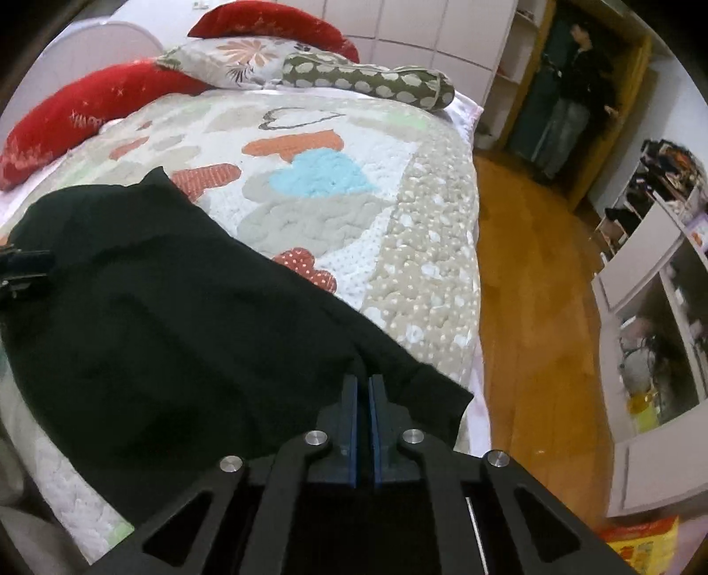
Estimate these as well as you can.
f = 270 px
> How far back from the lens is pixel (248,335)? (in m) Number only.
0.125
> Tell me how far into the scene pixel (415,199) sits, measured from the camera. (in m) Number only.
0.234
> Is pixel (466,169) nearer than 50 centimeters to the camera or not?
yep
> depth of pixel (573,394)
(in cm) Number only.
75.9
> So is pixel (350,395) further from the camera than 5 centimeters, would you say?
yep
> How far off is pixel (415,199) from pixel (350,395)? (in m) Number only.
0.201
